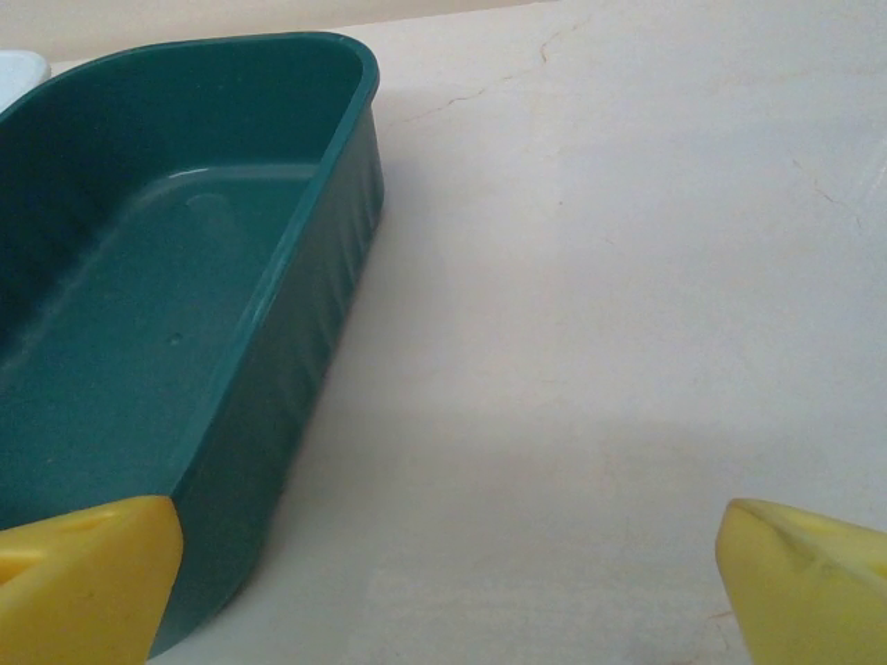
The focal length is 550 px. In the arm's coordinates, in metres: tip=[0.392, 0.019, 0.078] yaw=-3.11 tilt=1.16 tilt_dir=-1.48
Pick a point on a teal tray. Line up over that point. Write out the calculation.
Teal tray: at (191, 183)
Where the gripper would land: (480, 613)
Gap right in the image ≈ -0.142 m
Gap up in the image ≈ 0.205 m
Image right, in the arm's axes = (cos(yaw), sin(yaw)) = (cos(-3.11), sin(-3.11)) = (-1.000, -0.032)
Image up, in the arm's axes = (-sin(yaw), cos(yaw)) = (0.032, -1.000)
Move = gap right × image right + gap up × image up = -0.142 × (-1.000, -0.032) + 0.205 × (0.032, -1.000) = (0.149, -0.200) m
New position = tip + move = (0.392, 0.019) + (0.149, -0.200) = (0.541, -0.181) m
Length of the move = √(0.149² + (-0.200)²) = 0.249 m
Already lined up (within 0.02 m)? 0.249 ≥ 0.02, so no
